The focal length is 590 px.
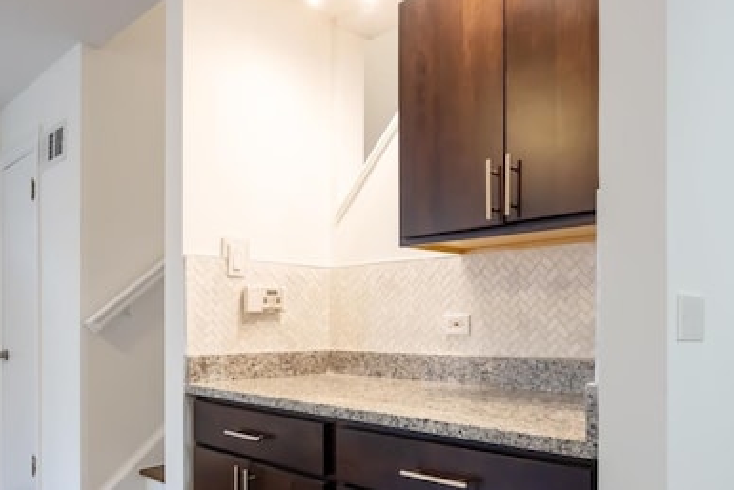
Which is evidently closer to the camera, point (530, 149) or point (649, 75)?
point (649, 75)

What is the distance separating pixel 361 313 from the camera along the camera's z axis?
2341mm

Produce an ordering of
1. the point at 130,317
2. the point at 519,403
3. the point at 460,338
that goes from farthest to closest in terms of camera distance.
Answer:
1. the point at 130,317
2. the point at 460,338
3. the point at 519,403

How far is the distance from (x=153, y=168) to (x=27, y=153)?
841mm

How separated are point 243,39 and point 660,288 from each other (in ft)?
6.13

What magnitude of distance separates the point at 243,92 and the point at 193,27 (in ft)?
0.83

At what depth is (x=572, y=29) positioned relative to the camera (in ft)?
4.65

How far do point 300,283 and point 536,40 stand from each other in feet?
4.28

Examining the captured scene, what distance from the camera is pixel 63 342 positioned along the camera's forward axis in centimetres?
299

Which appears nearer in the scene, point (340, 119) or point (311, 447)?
point (311, 447)

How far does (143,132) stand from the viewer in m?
3.16

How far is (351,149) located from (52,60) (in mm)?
1681

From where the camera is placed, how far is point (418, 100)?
182cm

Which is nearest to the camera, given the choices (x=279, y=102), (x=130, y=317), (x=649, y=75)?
(x=649, y=75)

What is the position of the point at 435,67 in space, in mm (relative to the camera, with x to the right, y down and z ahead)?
(210, -513, 1778)

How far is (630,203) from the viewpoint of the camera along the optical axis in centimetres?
99

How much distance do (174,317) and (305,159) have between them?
2.65 ft

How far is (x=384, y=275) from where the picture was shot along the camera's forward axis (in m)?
2.27

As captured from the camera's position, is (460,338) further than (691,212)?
Yes

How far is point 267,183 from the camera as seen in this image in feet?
7.68

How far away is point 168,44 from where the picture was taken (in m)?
2.29

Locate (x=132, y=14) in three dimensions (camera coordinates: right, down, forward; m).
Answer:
(-0.96, -0.95, 2.73)

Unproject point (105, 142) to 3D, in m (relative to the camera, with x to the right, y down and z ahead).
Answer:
(-1.21, -0.47, 3.03)
